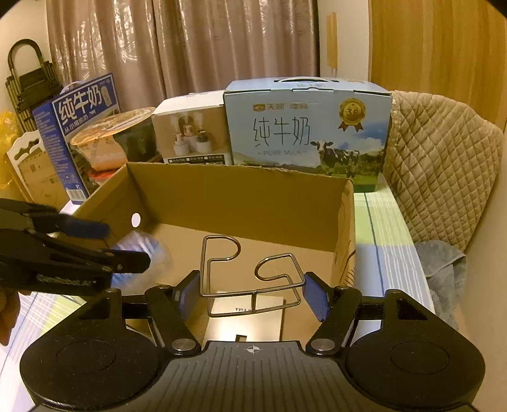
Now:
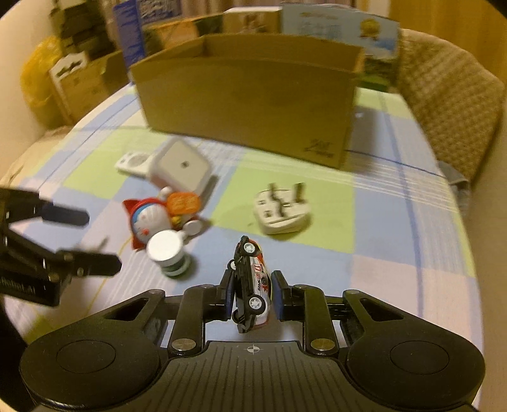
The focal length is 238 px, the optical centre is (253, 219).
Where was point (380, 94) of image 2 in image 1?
[366, 196]
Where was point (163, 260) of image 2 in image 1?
out of view
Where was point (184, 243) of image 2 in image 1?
out of view
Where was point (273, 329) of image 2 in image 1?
out of view
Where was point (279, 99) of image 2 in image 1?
hidden
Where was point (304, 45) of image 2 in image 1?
[259, 180]
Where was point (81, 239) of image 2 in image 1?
out of view
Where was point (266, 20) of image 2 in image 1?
[207, 121]
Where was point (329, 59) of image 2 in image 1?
[297, 199]
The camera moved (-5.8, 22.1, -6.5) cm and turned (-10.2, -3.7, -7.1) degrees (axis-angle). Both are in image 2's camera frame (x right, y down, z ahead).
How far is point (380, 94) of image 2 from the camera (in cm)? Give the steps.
Match in image 1: (366, 196)
Lens distortion: too large to triangulate
Estimated depth: about 45.3 cm
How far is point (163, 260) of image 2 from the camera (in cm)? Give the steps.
Match in image 1: out of view, so can't triangulate
Estimated depth: about 17.7 cm
